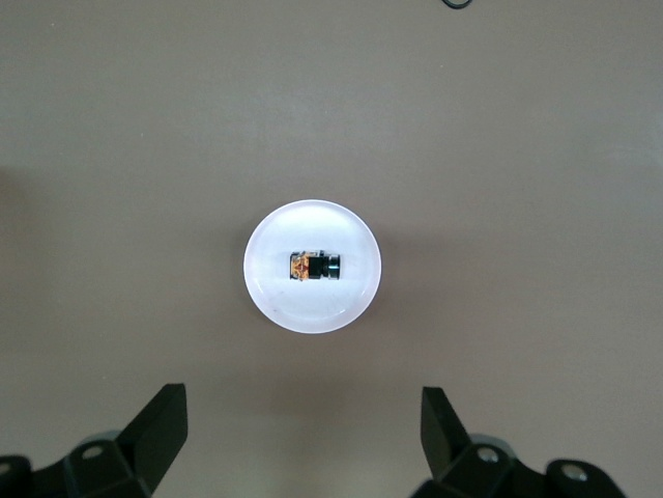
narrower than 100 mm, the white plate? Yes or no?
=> no
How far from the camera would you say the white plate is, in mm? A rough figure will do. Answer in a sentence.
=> In this image, the depth of the white plate is roughly 552 mm.
